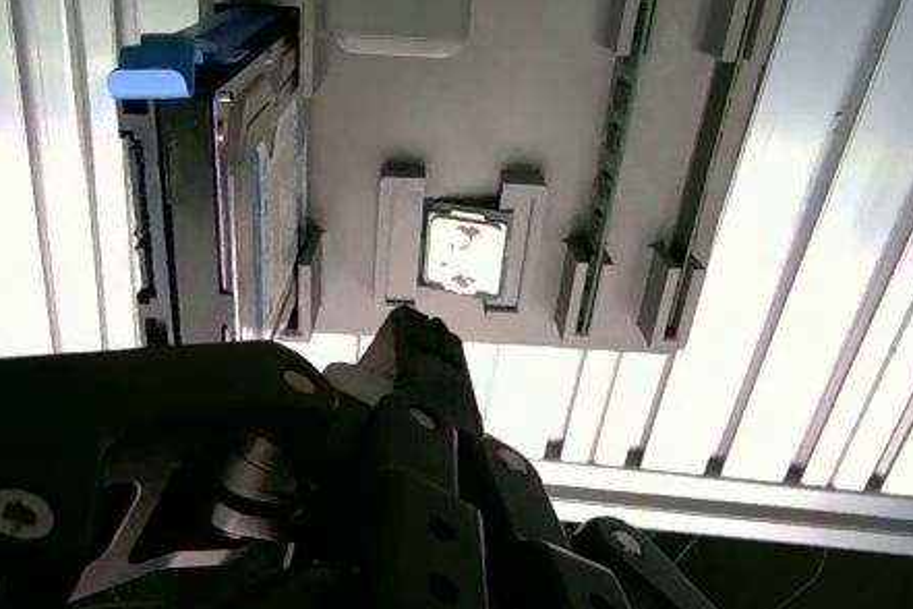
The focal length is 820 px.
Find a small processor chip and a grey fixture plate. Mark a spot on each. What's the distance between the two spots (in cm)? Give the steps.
Small processor chip: pixel (462, 249), depth: about 33.3 cm
Grey fixture plate: pixel (526, 117), depth: about 31.2 cm
Difference across the image: about 5.2 cm
Depth difference = 33.3 - 31.2 = 2.1 cm
Total distance = sqrt(difference across the image^2 + depth difference^2) = sqrt(5.2^2 + 2.1^2) = 5.6 cm
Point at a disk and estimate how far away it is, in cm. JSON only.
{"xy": [218, 160], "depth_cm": 18.2}
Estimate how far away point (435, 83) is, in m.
0.308
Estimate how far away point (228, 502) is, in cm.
11.1
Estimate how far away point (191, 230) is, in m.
0.190
